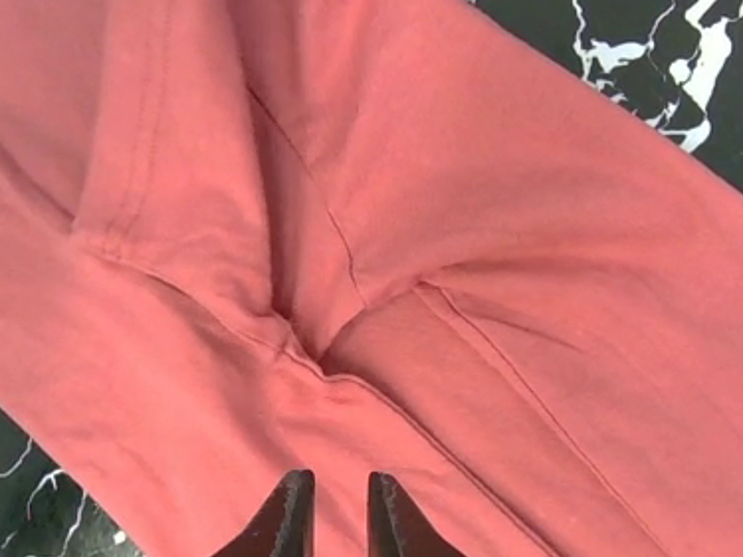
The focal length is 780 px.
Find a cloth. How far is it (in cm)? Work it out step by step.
Position in the image: (244, 213)
Endpoints: (137, 540), (607, 102)
Apparent size = sqrt((607 - 137)**2 + (540 - 102)**2) = 642 px
Real size ~ 24.1 cm
Depth = focal length * real size / apparent size = 780 * 24.1 / 642 = 29.3 cm
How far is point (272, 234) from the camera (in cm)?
29.4
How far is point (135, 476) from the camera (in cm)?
31.5
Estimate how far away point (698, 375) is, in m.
0.269
